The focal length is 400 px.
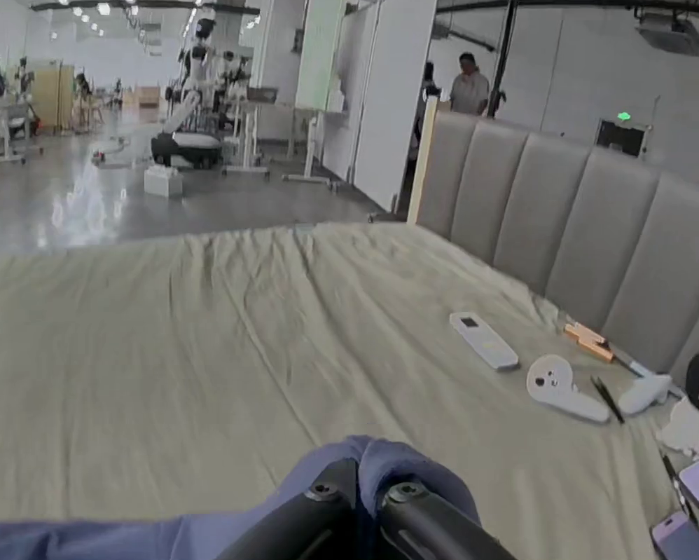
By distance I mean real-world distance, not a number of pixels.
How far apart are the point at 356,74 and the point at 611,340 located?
136.05 inches

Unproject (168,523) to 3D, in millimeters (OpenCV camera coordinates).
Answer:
(-153, 200, 271)

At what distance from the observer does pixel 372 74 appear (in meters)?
3.103

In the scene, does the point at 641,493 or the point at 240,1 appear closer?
the point at 641,493

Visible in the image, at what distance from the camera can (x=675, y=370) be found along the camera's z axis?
538 mm

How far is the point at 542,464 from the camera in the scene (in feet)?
1.278

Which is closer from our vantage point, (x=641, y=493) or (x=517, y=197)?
(x=641, y=493)

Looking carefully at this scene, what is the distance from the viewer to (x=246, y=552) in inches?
2.54

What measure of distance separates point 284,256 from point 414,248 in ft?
1.079

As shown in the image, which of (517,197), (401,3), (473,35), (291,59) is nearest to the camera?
(517,197)

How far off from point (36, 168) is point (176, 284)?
4.424 meters

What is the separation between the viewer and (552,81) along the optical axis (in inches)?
259.22

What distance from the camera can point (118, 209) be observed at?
251.4cm

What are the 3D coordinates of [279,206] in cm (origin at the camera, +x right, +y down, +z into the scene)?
(-53.0, -55.3, 294.3)

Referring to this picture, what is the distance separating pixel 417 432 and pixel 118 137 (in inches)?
244.14

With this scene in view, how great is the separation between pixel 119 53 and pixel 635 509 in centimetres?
771.4

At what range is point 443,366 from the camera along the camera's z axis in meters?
0.543

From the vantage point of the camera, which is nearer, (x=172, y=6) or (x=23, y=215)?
(x=23, y=215)

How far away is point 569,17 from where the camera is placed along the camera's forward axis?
5914 mm

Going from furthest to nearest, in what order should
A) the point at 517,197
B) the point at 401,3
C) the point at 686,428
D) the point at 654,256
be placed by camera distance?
the point at 401,3
the point at 517,197
the point at 654,256
the point at 686,428

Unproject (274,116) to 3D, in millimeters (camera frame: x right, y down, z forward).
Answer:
(-1022, -2211, 5079)

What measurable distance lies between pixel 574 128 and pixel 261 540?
8.086m

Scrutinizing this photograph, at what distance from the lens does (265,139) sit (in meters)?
5.212
